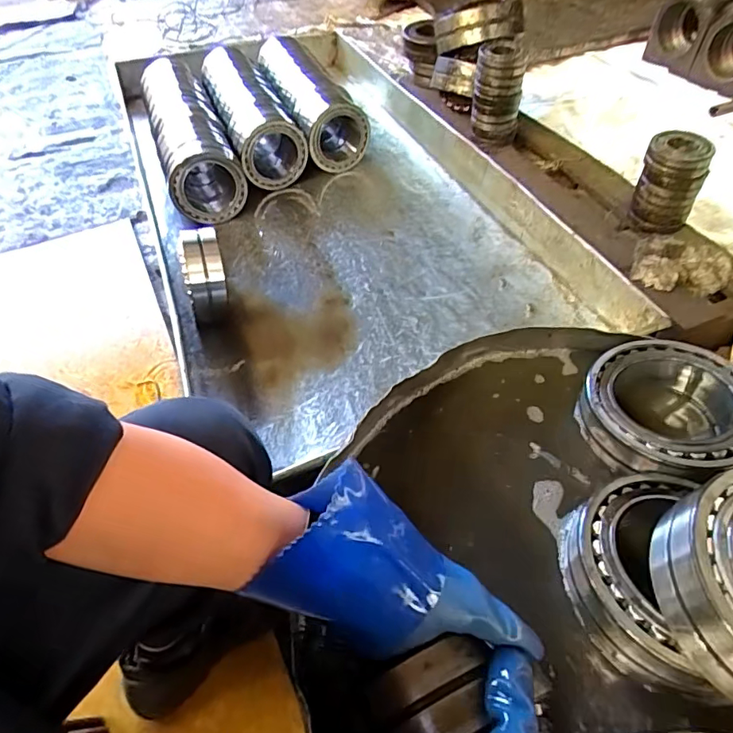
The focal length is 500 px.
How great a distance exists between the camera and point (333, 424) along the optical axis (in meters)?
0.779

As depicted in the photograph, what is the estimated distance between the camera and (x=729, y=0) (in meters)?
1.489

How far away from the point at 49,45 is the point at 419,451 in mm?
2193

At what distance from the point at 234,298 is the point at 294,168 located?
1.343 feet

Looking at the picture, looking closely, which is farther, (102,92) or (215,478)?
(102,92)

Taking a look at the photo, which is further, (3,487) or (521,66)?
(521,66)

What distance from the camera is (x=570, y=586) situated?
0.436m

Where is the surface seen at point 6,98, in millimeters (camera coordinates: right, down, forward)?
(-1195, -891, 1655)

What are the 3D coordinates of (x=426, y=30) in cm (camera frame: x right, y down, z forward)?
(14.7, -82.3, 122.0)

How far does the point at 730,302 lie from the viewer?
92.6cm

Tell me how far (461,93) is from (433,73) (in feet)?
0.336

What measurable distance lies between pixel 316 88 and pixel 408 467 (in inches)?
37.65

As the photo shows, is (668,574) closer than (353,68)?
Yes

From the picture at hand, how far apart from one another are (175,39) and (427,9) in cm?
90.6

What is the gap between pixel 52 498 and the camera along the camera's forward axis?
0.264m

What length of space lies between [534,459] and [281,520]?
28.6cm

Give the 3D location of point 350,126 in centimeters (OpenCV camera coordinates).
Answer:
(-3.5, -53.6, 111.3)

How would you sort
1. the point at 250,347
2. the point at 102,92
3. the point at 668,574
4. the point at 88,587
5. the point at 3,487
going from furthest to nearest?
1. the point at 102,92
2. the point at 250,347
3. the point at 668,574
4. the point at 88,587
5. the point at 3,487

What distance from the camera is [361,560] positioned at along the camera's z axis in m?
0.318

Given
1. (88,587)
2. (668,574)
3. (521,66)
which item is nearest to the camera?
(88,587)

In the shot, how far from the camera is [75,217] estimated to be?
4.290ft

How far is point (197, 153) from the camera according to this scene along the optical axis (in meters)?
1.015

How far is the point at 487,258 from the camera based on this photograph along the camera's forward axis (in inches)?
39.31
